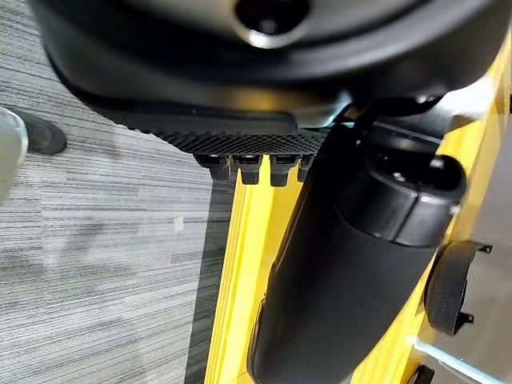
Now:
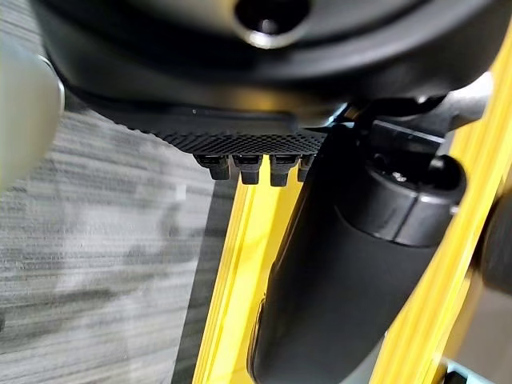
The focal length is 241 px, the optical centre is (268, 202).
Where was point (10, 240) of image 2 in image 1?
[31, 289]
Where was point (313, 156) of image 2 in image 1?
on the gripper
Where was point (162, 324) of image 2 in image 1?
[172, 338]
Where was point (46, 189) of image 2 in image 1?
[58, 240]
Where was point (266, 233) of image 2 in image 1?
[259, 254]
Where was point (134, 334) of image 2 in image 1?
[148, 351]
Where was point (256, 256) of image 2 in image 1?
[252, 276]
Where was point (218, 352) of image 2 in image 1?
[225, 362]
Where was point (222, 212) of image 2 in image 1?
[217, 232]
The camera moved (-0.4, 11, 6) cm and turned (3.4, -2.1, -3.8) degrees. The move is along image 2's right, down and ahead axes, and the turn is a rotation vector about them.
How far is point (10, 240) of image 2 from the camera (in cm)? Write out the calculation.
In image 1: (31, 289)
Lens distortion: small
Without the rotation = (31, 289) rotated by (-3.4, 2.1, 3.8) degrees = (38, 287)
Parallax in y = 287 - 240 = 47 px
Pixels from centre = 287 - 202 = 85 px
Depth = (focal length * move down - pixels from centre * move ahead) / parallax = (241 * 11 - 85 * 6) / 47 = (2651 - 510) / 47 = 2141 / 47 = 45.6 cm
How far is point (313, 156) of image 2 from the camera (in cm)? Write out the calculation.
In image 1: it moves with the camera, so can't triangulate
Depth by eye ~ 13.6 cm
